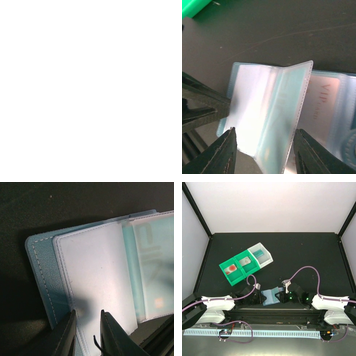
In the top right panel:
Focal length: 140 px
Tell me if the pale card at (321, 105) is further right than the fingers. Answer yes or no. Yes
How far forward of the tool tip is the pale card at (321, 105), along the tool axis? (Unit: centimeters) 2.8 cm
